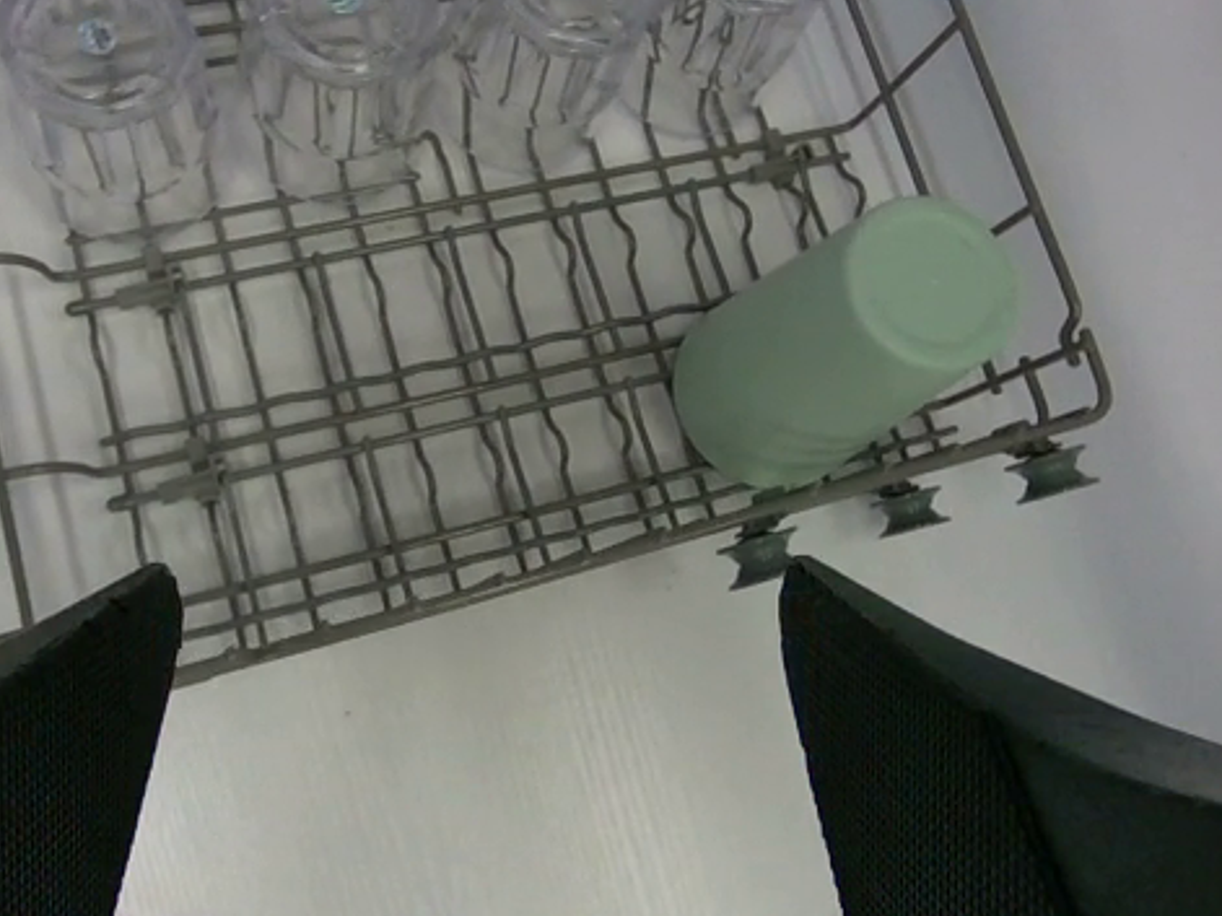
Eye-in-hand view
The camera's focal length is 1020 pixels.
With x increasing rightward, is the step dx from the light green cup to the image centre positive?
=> no
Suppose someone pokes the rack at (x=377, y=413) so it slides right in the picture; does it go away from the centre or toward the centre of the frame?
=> toward the centre
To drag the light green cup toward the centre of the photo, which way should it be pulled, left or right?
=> left
